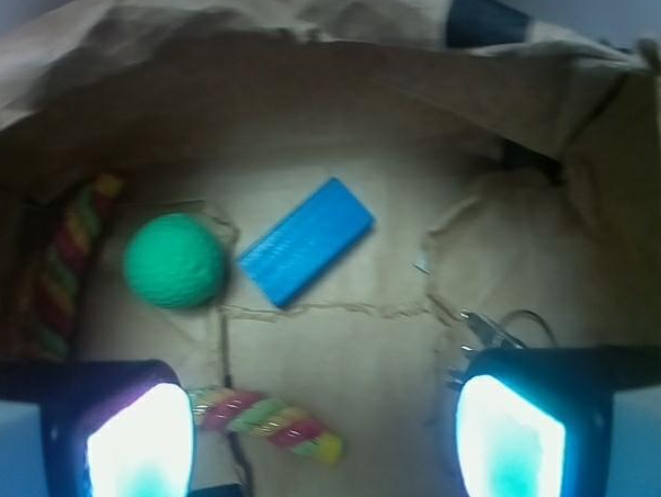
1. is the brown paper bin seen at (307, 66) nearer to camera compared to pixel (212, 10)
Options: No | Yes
No
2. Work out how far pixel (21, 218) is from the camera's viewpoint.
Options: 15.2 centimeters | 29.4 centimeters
15.2 centimeters
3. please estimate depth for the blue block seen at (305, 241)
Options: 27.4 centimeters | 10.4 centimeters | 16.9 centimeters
16.9 centimeters
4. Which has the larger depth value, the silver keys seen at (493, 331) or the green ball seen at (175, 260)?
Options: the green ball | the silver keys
the silver keys
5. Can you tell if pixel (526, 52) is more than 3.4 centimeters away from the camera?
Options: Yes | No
Yes
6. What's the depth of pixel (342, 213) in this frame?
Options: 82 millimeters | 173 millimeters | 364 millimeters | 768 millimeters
173 millimeters
